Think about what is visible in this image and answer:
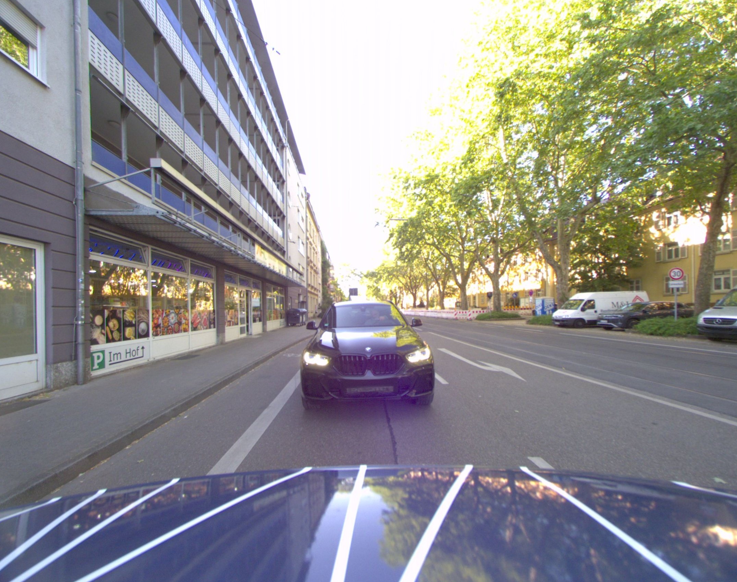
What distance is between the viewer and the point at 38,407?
4647 millimetres

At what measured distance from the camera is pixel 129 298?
2355 cm

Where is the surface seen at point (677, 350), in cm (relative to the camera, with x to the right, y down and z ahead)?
(1035, 202, 1052)

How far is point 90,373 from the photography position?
19.5 ft

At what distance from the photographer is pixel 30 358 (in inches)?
190

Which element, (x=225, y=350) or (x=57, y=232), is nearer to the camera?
(x=57, y=232)

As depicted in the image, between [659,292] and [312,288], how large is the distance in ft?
119

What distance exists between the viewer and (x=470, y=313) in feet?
117

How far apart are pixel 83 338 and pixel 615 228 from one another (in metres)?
36.4

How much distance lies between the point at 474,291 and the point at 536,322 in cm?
4666

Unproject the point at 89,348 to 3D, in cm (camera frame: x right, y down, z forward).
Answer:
(-544, 113, 595)

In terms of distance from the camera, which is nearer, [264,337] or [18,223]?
[18,223]

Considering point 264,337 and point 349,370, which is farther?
point 264,337

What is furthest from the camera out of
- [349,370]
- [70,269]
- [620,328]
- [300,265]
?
[300,265]

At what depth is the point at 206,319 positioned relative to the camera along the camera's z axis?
1100 centimetres

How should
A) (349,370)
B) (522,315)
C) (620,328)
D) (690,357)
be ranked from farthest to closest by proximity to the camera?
(522,315) > (620,328) > (690,357) > (349,370)

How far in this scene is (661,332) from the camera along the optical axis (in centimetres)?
1467

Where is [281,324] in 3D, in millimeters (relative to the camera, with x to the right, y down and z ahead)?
(-6427, 2527, 22835)

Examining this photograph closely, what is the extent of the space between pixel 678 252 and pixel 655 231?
2747 millimetres

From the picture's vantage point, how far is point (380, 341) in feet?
15.9

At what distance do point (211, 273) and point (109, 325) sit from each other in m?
5.45

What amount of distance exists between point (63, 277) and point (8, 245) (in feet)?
3.15

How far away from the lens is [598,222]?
31291 mm
